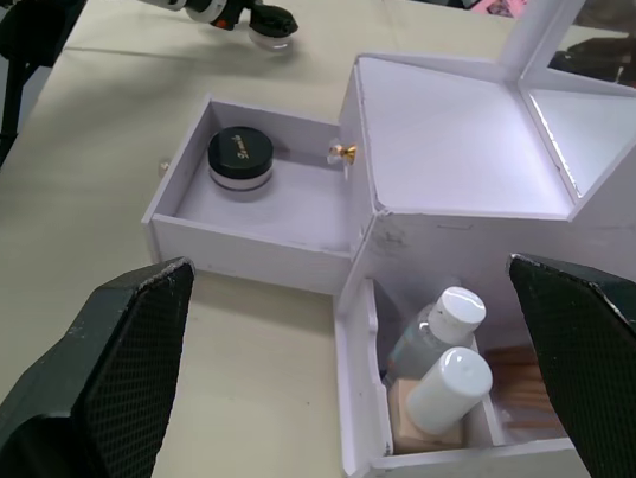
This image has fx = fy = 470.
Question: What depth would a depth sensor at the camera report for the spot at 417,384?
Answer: 24.2 cm

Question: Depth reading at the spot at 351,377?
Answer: 29.1 cm

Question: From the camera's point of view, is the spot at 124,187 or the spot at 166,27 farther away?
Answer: The spot at 166,27

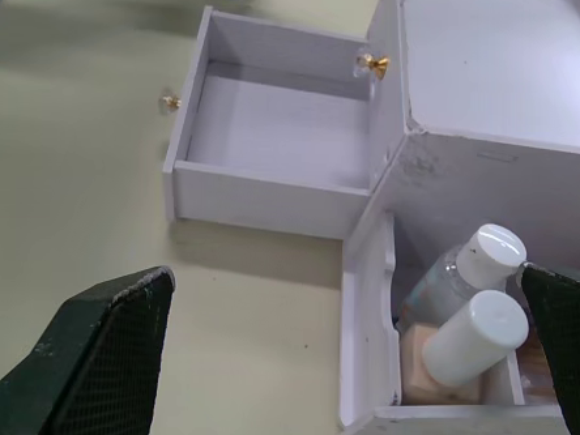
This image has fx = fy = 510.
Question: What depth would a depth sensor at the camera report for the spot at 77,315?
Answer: 7.1 cm

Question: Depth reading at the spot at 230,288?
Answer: 30.1 cm

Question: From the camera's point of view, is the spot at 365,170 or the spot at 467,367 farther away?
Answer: The spot at 365,170

